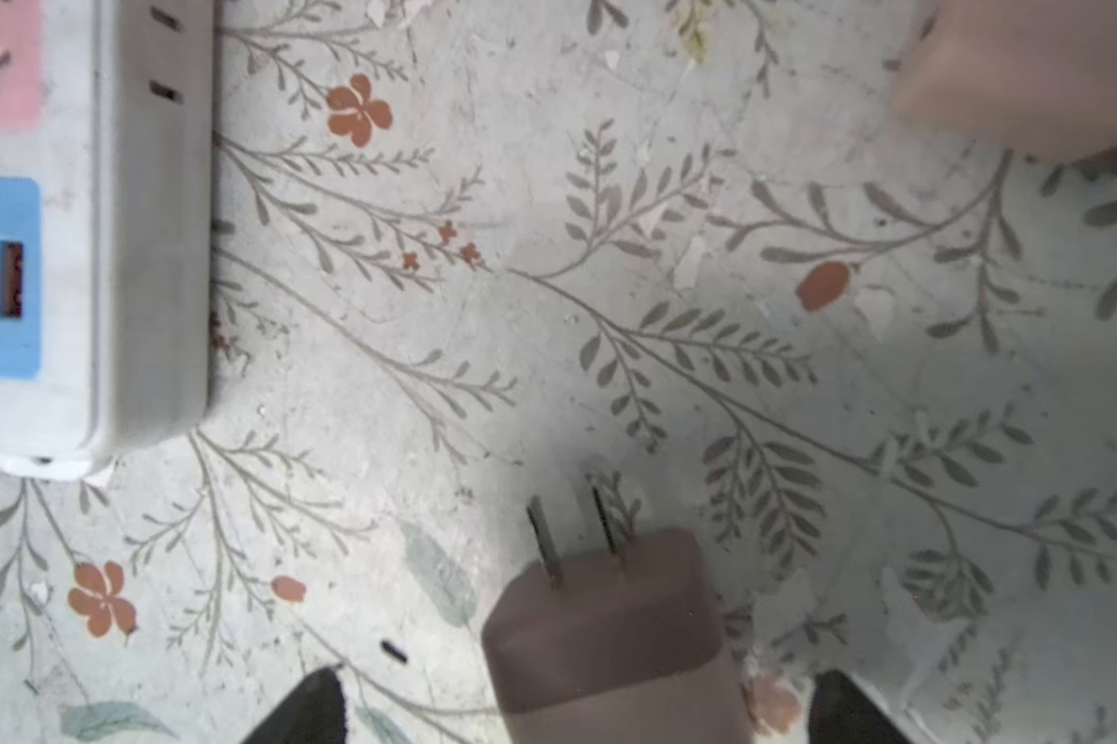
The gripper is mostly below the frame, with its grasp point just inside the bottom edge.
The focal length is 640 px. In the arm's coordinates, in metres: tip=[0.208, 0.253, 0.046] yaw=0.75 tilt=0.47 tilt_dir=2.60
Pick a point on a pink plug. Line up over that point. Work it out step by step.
Pink plug: pixel (625, 712)
Where the gripper would land: (595, 665)
Gap right in the image: about 0.005 m
Gap up in the image: about -0.008 m
Image right, in the arm's axes = (cos(yaw), sin(yaw)) = (cos(0.75), sin(0.75)) = (0.732, 0.682)
Image up, in the arm's axes = (-sin(yaw), cos(yaw)) = (-0.682, 0.732)
Move = gap right * image right + gap up * image up = 0.005 * (0.732, 0.682) + (-0.008) * (-0.682, 0.732) = (0.009, -0.002) m
Target = tip + move = (0.208, 0.253) + (0.009, -0.002) = (0.217, 0.251) m
Length of the move = sqrt(0.009^2 + (-0.002)^2) = 0.009 m
Lined up to begin with (within 0.02 m)? 0.009 < 0.02, so yes
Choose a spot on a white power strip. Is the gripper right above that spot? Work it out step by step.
White power strip: pixel (137, 185)
Where the gripper would land: (595, 665)
Gap right in the image: about -0.088 m
Gap up in the image: about 0.078 m
Image right, in the arm's axes = (cos(yaw), sin(yaw)) = (cos(0.75), sin(0.75)) = (0.732, 0.682)
Image up, in the arm's axes = (-sin(yaw), cos(yaw)) = (-0.682, 0.732)
Move = gap right * image right + gap up * image up = -0.088 * (0.732, 0.682) + 0.078 * (-0.682, 0.732) = (-0.118, -0.003) m
Target = tip + move = (0.208, 0.253) + (-0.118, -0.003) = (0.090, 0.250) m
Length of the move = sqrt((-0.118)^2 + (-0.003)^2) = 0.118 m
Lined up (within 0.02 m)? 0.118 >= 0.02, so no
